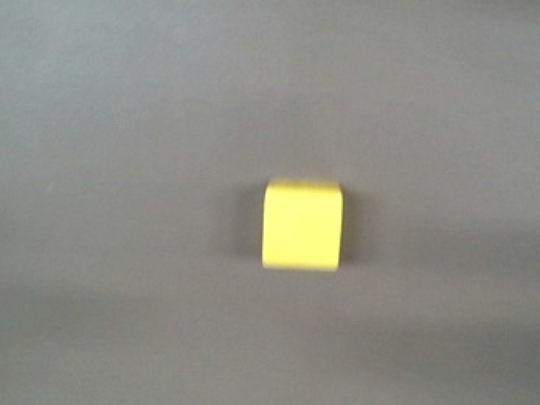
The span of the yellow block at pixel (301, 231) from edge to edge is 0.048 m.
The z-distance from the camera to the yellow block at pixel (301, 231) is 0.383 m.
